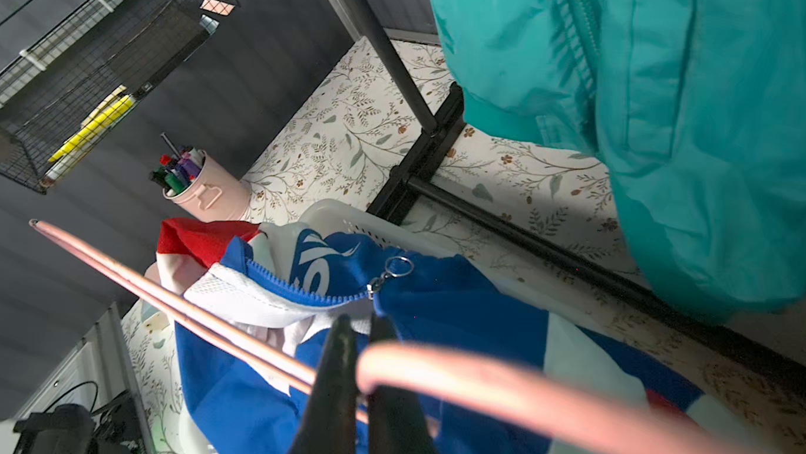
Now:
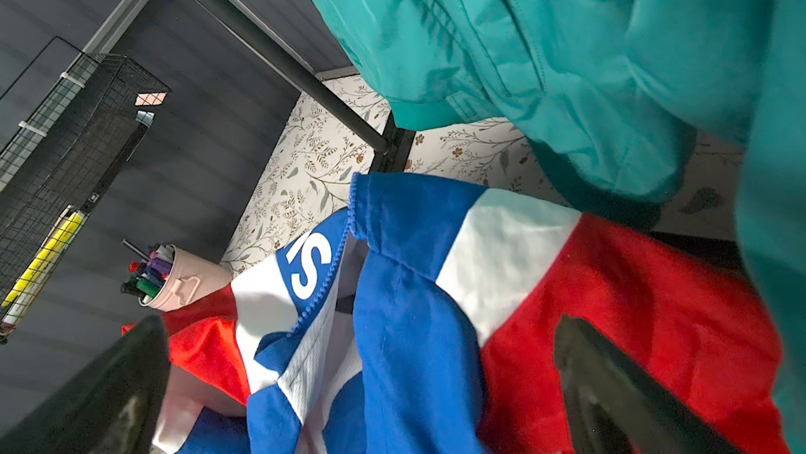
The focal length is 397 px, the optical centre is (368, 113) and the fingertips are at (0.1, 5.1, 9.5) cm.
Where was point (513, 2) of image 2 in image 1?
[693, 67]
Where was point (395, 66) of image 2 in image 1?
[498, 69]
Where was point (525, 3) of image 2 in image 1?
[711, 76]
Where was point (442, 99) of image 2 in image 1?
[532, 117]
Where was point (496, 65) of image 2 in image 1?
[631, 117]
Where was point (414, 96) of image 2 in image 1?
[504, 104]
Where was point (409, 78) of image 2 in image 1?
[508, 86]
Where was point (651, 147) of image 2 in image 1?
[783, 265]
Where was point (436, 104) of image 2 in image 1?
[523, 119]
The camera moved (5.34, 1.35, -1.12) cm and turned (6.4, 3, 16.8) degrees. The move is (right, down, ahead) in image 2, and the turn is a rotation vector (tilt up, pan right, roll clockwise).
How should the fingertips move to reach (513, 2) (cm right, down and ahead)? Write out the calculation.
Same point in image 1: (693, 67)
Lens distortion: small
Without the rotation = (693, 67) rotated by (-6.4, -3, -16.8) degrees = (635, 28)
Disparity in x = 635 - 513 = 122 px
Pixels from centre = 635 - 368 = 267 px
Depth = (focal length * move right - pixels from centre * move ahead) / disparity = (397 * 5.34 - 267 * (-1.12)) / 122 = (2119.98 - (-299.04)) / 122 = 2419.02 / 122 = 19.8 cm
Right of the camera ≈ 7.2 cm
Down from the camera ≈ -5.2 cm
From the fingertips = (right, down, depth) - fingertips = (7.2, -5.2, 19.8) - (0.1, 5.1, 9.5) = (7.1, -10.3, 10.3) cm
Between the fingers? no
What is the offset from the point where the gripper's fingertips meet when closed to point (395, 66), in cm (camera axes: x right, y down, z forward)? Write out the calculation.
Same point in image 1: (498, 69)
Lens distortion: small
Without the rotation = (498, 69) rotated by (-6.4, -3, -16.8) degrees = (463, 81)
Disparity in x = 463 - 395 = 68 px
Pixels from centre = 463 - 368 = 95 px
Depth = (focal length * move right - pixels from centre * move ahead) / disparity = (397 * 5.34 - 95 * (-1.12)) / 68 = (2119.98 - (-106.4)) / 68 = 2226.38 / 68 = 32.7 cm
Right of the camera ≈ 2.2 cm
Down from the camera ≈ -3.6 cm
From the fingertips = (right, down, depth) - fingertips = (2.2, -3.6, 32.7) - (0.1, 5.1, 9.5) = (2.1, -8.7, 23.2) cm
Between the fingers? no
